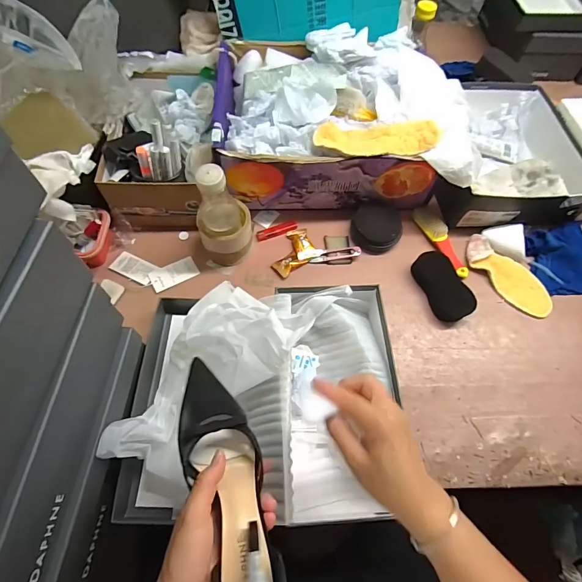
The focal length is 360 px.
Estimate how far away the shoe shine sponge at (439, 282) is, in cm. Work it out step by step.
Opposite edges: (424, 252), (462, 318)
Real size ≈ 13.2 cm
Apparent size = sqrt((462 - 424)^2 + (318 - 252)^2) = 76 px
Distance = focal length * real size / apparent size = 360 * 13.2 / 76 = 62.5 cm
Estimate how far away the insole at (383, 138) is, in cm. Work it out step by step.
Opposite edges: (312, 137), (438, 137)
Real size ≈ 20.5 cm
Apparent size = 438 - 312 = 126 px
Distance = focal length * real size / apparent size = 360 * 20.5 / 126 = 58.6 cm
